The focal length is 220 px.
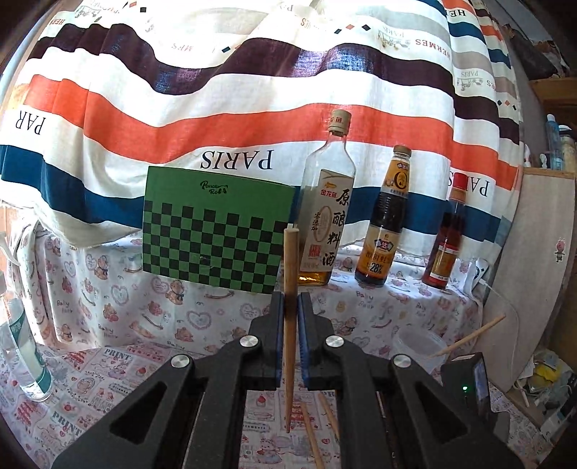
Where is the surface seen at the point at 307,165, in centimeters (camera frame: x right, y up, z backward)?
(2.7, 10.5, -29.3)

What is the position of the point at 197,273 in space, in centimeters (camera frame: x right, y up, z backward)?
(-10.9, -3.9, -25.2)

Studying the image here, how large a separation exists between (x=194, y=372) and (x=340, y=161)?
0.945 ft

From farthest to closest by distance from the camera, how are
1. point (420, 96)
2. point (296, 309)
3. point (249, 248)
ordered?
point (420, 96) → point (249, 248) → point (296, 309)

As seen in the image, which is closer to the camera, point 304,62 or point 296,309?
point 296,309

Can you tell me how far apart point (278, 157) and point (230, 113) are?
10.3 cm

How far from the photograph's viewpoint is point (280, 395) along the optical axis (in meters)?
0.26

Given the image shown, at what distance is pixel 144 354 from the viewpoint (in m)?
0.26

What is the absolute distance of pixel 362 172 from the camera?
34.6 cm

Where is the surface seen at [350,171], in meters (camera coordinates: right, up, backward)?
(0.087, 0.097, -0.289)

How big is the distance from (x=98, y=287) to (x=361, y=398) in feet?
1.23

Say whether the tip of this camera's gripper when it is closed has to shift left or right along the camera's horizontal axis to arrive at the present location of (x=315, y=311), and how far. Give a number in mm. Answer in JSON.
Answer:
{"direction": "right", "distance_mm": 41}

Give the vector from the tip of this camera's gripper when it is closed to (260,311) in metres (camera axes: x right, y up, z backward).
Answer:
(-0.037, -0.062, -0.163)

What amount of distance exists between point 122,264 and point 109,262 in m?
0.03

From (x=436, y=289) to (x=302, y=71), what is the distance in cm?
49.9

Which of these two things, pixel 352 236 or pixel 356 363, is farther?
pixel 352 236

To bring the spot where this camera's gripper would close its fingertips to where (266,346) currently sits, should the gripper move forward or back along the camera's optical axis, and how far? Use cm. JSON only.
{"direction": "back", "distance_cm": 5.1}

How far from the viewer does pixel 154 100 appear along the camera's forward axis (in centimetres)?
26.4

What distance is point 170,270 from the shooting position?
9.71 inches

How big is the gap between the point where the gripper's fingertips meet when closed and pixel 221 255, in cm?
14.2

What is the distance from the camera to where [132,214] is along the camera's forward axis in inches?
11.09

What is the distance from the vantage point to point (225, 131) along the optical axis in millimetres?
310

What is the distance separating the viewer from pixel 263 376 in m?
0.07

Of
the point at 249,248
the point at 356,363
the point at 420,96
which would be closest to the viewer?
the point at 356,363

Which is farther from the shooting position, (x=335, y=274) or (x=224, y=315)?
(x=335, y=274)

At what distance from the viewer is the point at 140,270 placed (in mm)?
260

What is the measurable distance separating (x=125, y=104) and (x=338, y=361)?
405mm
